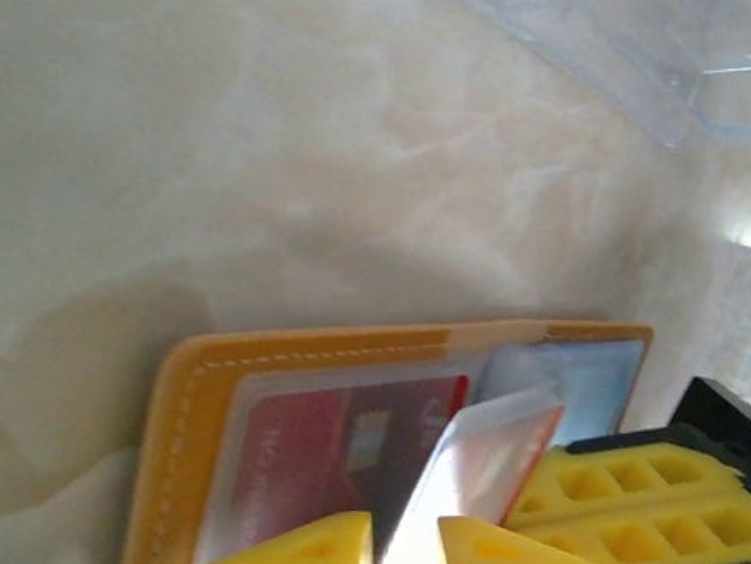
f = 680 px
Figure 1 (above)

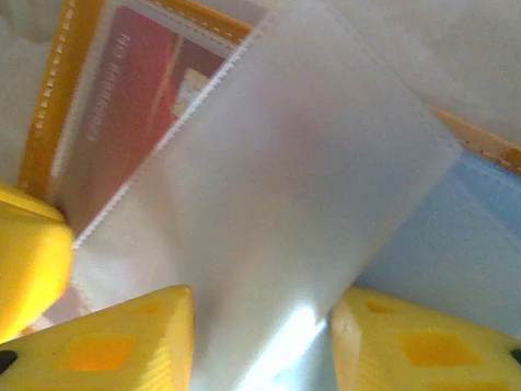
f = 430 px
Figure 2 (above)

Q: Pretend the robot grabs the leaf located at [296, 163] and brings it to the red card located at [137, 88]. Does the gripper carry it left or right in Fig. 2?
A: left
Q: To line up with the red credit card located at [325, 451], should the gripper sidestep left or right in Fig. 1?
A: left
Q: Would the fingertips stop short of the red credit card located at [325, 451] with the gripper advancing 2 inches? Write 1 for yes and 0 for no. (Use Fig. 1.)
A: 0
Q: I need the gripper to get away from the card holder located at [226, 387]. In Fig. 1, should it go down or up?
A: down
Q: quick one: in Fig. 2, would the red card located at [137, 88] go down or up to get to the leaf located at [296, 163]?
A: down
